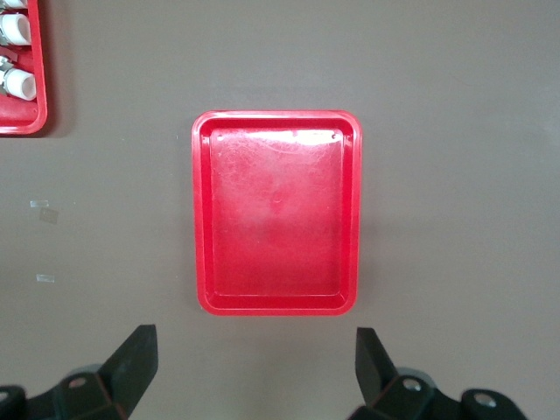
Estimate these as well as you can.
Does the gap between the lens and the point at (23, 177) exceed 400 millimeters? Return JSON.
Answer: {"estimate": true}
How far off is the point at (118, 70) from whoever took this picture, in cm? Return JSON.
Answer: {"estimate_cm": 54.1}
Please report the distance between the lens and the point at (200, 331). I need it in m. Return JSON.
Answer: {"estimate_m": 0.601}
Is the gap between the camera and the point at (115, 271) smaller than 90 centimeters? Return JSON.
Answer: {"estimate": true}
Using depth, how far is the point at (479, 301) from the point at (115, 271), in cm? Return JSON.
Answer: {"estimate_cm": 64.1}
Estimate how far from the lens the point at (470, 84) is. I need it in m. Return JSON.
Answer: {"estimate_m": 0.541}
